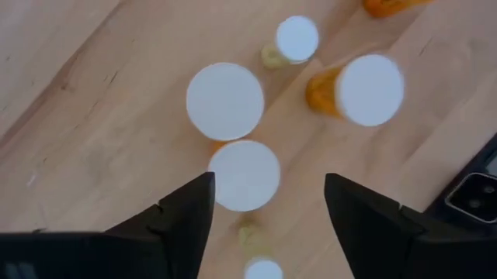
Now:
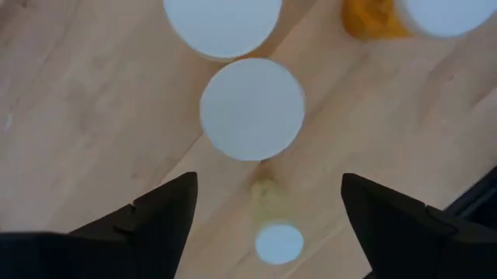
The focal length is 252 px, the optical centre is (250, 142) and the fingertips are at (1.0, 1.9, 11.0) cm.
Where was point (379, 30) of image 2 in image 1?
[332, 110]
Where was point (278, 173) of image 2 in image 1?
[261, 221]
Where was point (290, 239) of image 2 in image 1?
[272, 273]
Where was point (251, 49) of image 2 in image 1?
[242, 136]
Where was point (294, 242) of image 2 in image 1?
[275, 275]
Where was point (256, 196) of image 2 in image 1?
[243, 237]
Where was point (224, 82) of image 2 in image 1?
[224, 158]
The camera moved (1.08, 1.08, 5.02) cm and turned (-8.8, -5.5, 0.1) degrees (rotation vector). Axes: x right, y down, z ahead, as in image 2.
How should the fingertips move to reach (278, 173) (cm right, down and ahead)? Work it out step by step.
Same point in image 1: (261, 221)
Lens distortion: small
With the camera's turn undone = (261, 221) rotated by (8.8, 5.5, -0.1) degrees = (285, 181)
Disparity in y = 181 - 173 = 8 px, too small to triangulate
Depth ~ 20.5 cm
Right of the camera = (x - centre x) * depth / focal length = (278 - 250) * 20.5 / 252 = 2.3 cm
Down from the camera = (y - centre y) * depth / focal length = (173 - 142) * 20.5 / 252 = 2.5 cm
Offset = (right, down, depth) - fingertips = (2.3, 2.5, 20.5) - (1.0, 1.9, 11.0) = (1.3, 0.6, 9.5) cm
Between the fingers? no
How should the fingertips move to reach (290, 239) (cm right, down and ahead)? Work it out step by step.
Same point in image 1: (272, 273)
Lens distortion: small
With the camera's turn undone = (272, 273) rotated by (8.8, 5.5, -0.1) degrees = (295, 228)
Disparity in y = 228 - 239 = -11 px
Pixels from centre = 228 - 142 = 86 px
Depth = (focal length * move down - pixels from centre * move ahead) / disparity = (252 * 1.08 - 86 * 5.02) / (-11) = (272.16 - 431.72) / (-11) = -159.56 / (-11) = 14.5 cm
Right of the camera = (x - centre x) * depth / focal length = (290 - 250) * 14.5 / 252 = 2.3 cm
Down from the camera = (y - centre y) * depth / focal length = (239 - 142) * 14.5 / 252 = 5.6 cm
Offset = (right, down, depth) - fingertips = (2.3, 5.6, 14.5) - (1.0, 1.9, 11.0) = (1.3, 3.7, 3.5) cm
Between the fingers? no
